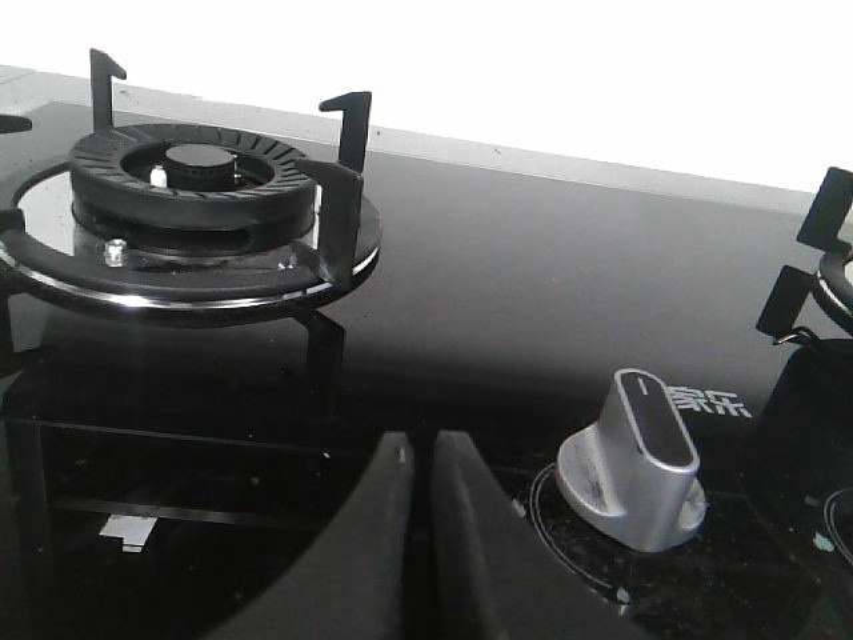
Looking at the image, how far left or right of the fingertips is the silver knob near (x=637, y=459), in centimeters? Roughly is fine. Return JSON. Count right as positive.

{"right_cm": 5}

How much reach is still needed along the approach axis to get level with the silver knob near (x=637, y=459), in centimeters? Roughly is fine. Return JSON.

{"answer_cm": 4}

